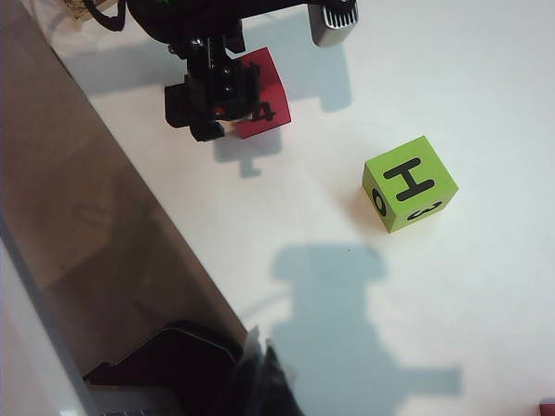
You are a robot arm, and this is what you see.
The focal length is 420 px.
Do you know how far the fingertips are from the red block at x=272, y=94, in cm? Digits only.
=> 28.8
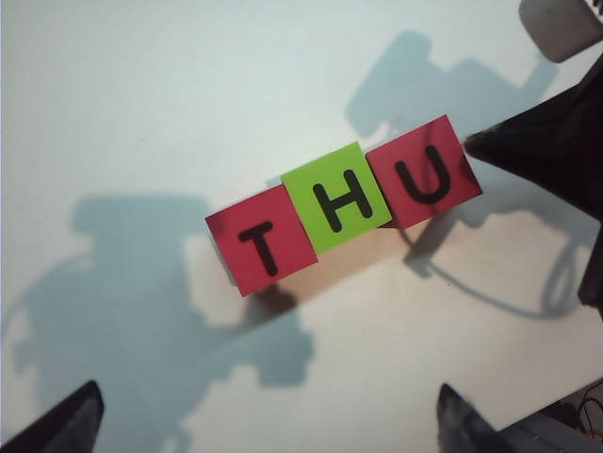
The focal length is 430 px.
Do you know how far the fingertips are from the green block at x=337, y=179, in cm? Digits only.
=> 17.2
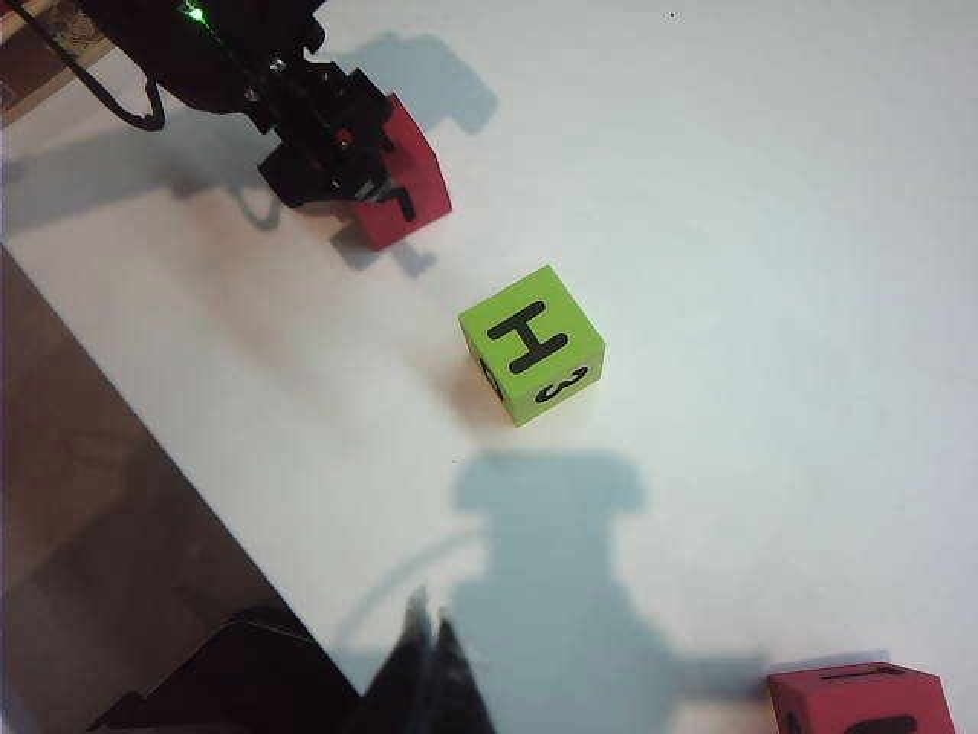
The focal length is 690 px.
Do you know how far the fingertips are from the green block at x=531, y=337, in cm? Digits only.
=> 23.4
